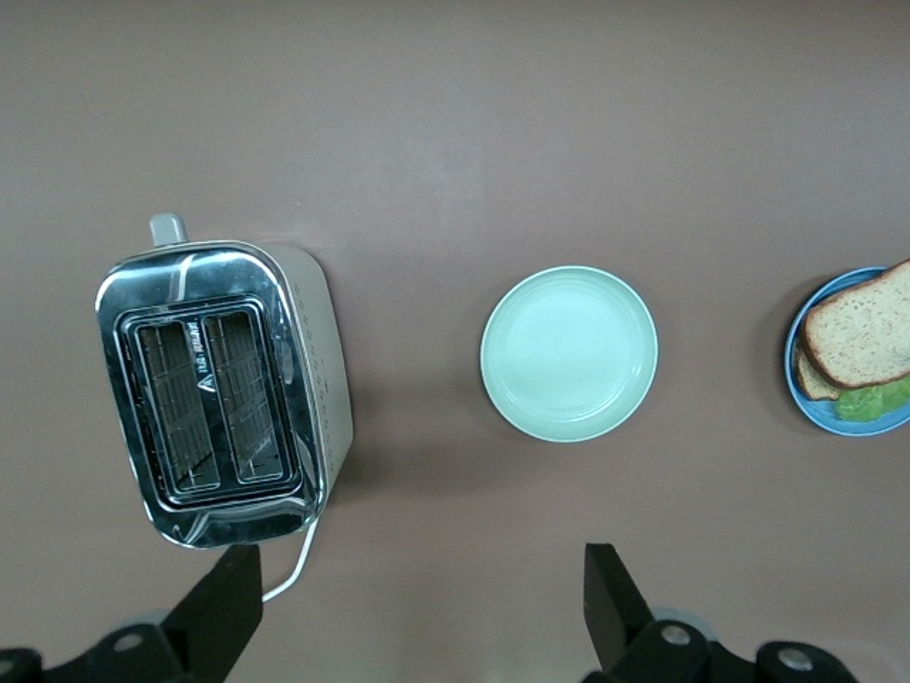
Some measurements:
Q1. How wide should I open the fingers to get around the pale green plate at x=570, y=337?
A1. 19.9 centimeters

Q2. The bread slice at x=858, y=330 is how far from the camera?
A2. 62.7 centimeters

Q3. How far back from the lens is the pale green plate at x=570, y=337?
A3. 62.6 centimeters

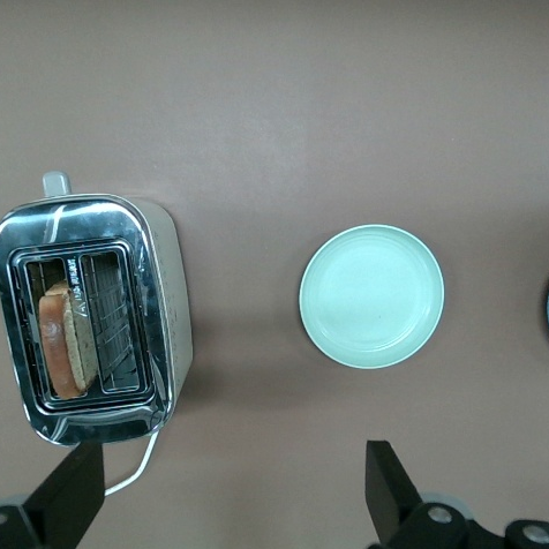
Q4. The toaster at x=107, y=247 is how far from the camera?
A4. 42.0 centimeters

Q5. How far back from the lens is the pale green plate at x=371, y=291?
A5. 62.1 centimeters

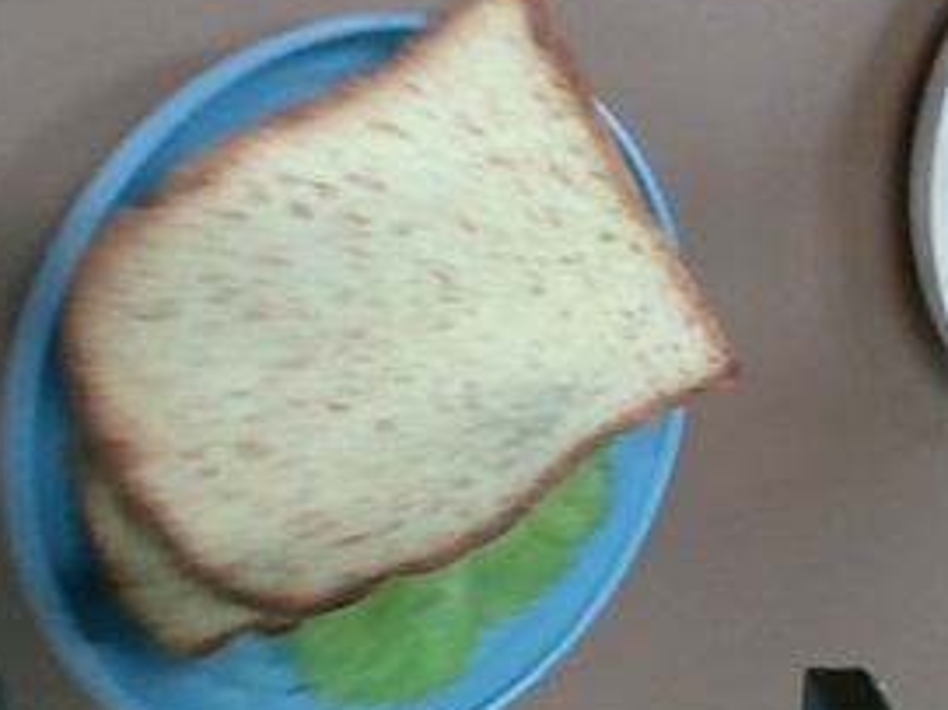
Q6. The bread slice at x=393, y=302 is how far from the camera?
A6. 32.6 centimeters

